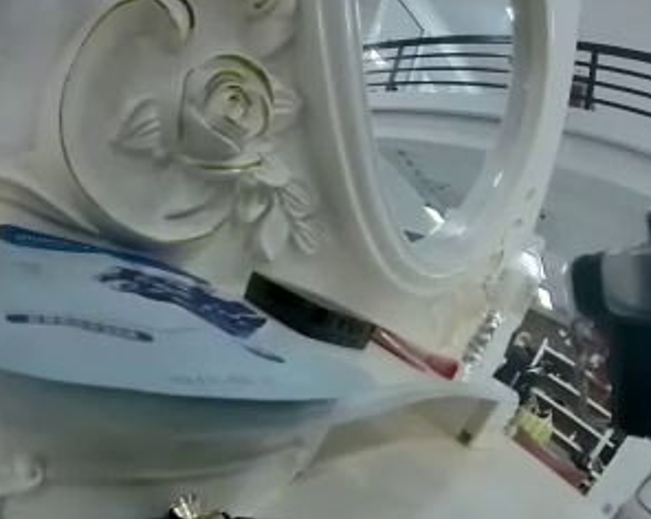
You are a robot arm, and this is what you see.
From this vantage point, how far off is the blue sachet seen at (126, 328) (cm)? Close to 6.9 cm.
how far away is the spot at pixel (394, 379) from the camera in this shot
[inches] Close to 7.5 in.
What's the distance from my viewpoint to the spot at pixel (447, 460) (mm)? Roughly 358 mm from the viewpoint.
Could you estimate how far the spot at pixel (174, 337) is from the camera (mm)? The camera is 78 mm from the spot at pixel (174, 337).
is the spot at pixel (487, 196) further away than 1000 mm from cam nope
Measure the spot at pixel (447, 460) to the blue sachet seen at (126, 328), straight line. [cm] They're about 41.0 cm apart.
